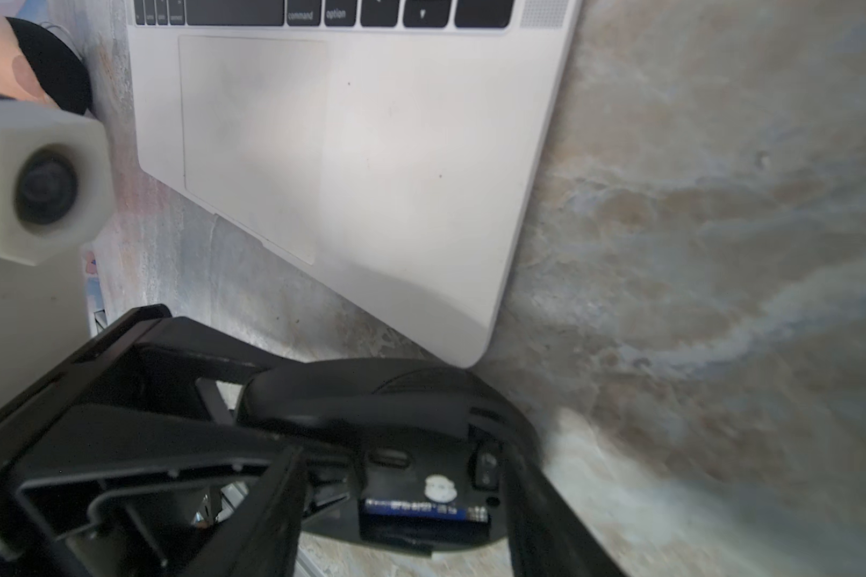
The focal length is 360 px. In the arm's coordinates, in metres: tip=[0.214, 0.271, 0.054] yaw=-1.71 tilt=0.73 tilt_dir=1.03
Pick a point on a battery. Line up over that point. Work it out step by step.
Battery: pixel (424, 512)
Spot straight below the gripper: (437, 441)
Gap right in the picture: about -0.005 m
Gap up in the picture: about -0.027 m
Picture right, in the arm's axes = (cos(yaw), sin(yaw)) = (cos(-1.71), sin(-1.71)) = (-0.139, -0.990)
Picture up, in the arm's axes = (-sin(yaw), cos(yaw)) = (0.990, -0.139)
Move = gap right * picture right + gap up * picture up = -0.005 * (-0.139, -0.990) + (-0.027) * (0.990, -0.139) = (-0.026, 0.009) m
Target = tip + move = (0.214, 0.271) + (-0.026, 0.009) = (0.188, 0.280) m
Length of the move = sqrt((-0.026)^2 + 0.009^2) = 0.028 m
Lined up before the move (within 0.02 m)? 0.028 >= 0.02, so no
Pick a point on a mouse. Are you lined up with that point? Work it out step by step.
Mouse: pixel (399, 402)
Spot straight below the gripper: (437, 441)
Gap right in the picture: about -0.010 m
Gap up in the picture: about 0.010 m
Picture right, in the arm's axes = (cos(yaw), sin(yaw)) = (cos(-1.71), sin(-1.71)) = (-0.139, -0.990)
Picture up, in the arm's axes = (-sin(yaw), cos(yaw)) = (0.990, -0.139)
Move = gap right * picture right + gap up * picture up = -0.010 * (-0.139, -0.990) + 0.010 * (0.990, -0.139) = (0.011, 0.009) m
Target = tip + move = (0.214, 0.271) + (0.011, 0.009) = (0.225, 0.280) m
Length of the move = sqrt(0.011^2 + 0.009^2) = 0.014 m
Lined up (within 0.02 m)? 0.014 < 0.02, so yes
